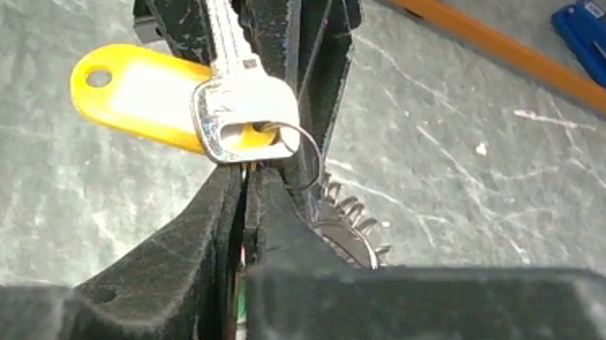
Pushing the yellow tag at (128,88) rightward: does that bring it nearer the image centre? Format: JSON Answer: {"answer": "yes"}
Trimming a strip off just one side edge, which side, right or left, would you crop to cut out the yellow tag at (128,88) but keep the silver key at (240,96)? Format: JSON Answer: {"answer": "left"}
